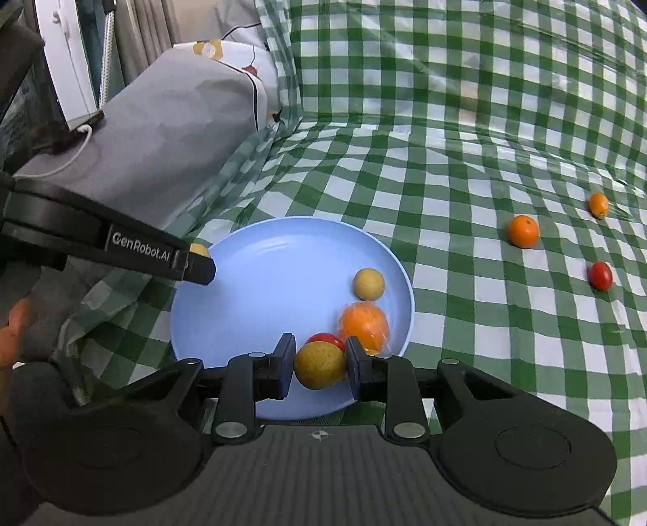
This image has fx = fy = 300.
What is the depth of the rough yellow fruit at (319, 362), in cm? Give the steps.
Real size ≈ 2.2 cm
Edge pixels: (319, 341), (319, 389)
Size in the image = 389 - 341 = 48 px
Distance from the camera = focal length × real size / size in the image = 300 × 2.2 / 48 = 13.8 cm
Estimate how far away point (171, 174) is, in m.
0.34
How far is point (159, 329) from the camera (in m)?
0.25
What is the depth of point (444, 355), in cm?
21.6
